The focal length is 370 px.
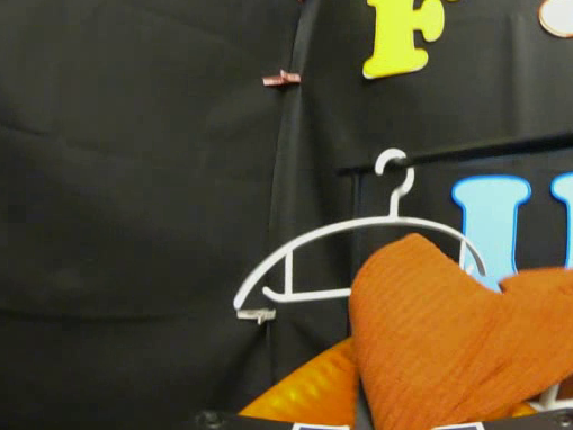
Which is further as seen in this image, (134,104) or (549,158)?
(134,104)

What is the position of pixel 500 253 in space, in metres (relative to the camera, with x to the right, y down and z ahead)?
(0.396, 0.097, 0.594)

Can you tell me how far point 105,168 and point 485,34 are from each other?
900 millimetres

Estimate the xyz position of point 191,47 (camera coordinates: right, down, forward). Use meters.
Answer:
(-0.272, -0.466, 0.822)

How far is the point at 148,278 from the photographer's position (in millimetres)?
709

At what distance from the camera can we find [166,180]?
76.5cm

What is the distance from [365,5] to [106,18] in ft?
2.553

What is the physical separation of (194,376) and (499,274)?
71.0 centimetres

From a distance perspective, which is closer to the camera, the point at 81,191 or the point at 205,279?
the point at 81,191

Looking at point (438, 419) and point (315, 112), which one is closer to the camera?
point (438, 419)

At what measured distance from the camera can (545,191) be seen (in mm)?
533

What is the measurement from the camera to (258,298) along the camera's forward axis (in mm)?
905

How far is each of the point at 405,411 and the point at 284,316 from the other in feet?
2.804

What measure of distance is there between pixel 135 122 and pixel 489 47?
31.99 inches

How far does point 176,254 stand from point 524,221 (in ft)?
2.345

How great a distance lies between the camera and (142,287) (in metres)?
0.699

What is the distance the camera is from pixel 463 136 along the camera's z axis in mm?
669

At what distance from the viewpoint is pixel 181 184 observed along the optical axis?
2.607 feet

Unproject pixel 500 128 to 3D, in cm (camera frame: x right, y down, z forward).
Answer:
(42.5, -19.2, 61.0)

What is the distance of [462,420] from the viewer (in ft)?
0.253

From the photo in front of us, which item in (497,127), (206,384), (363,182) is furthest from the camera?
(206,384)

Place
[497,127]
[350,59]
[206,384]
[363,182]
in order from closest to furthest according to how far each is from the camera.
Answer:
[363,182], [497,127], [206,384], [350,59]

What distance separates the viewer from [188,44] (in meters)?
0.813
